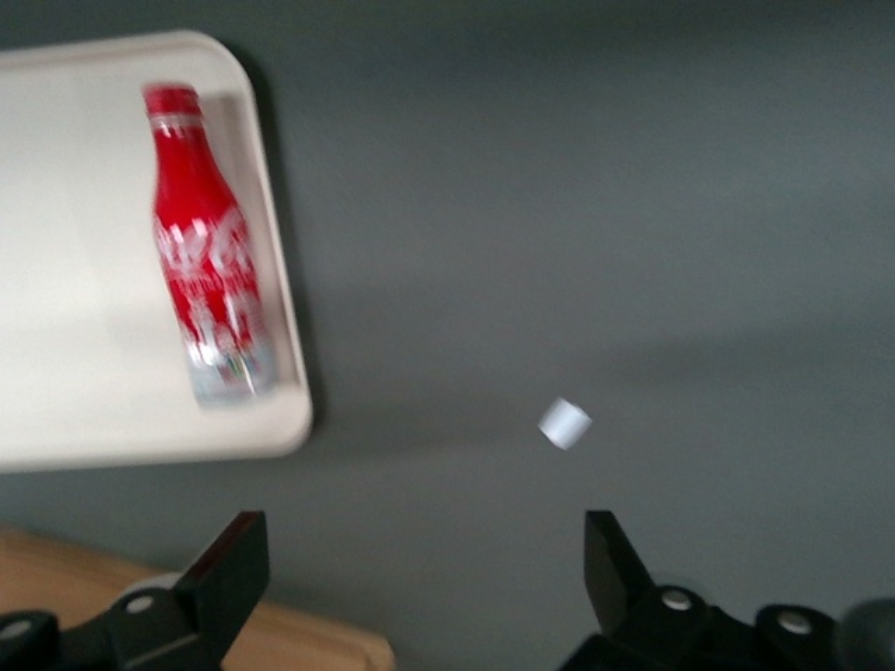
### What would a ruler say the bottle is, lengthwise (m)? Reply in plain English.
It comes to about 0.19 metres.

